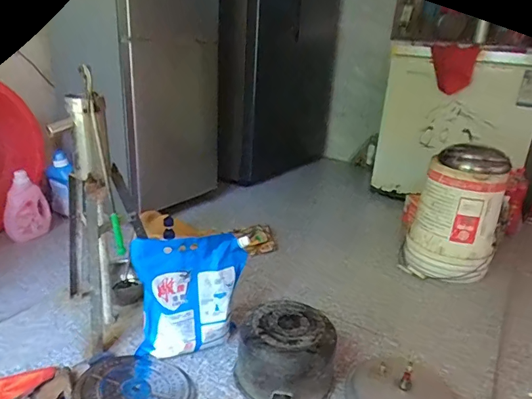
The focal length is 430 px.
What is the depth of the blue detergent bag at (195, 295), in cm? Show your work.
Opposite edges: (187, 237), (187, 354)
Real size: about 29.6 cm
Size in pixels = 354 - 237 = 117 px
Depth = focal length * real size / size in pixels = 430 * 29.6 / 117 = 108.8 cm
